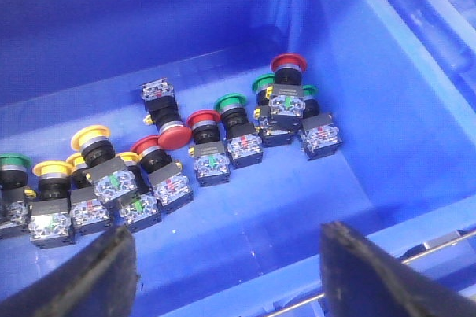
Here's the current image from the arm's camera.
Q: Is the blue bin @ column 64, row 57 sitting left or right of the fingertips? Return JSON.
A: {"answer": "left"}
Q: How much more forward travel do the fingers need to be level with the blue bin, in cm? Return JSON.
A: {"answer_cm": 33.3}
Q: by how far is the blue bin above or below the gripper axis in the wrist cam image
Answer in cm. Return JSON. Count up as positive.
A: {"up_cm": 3.0}
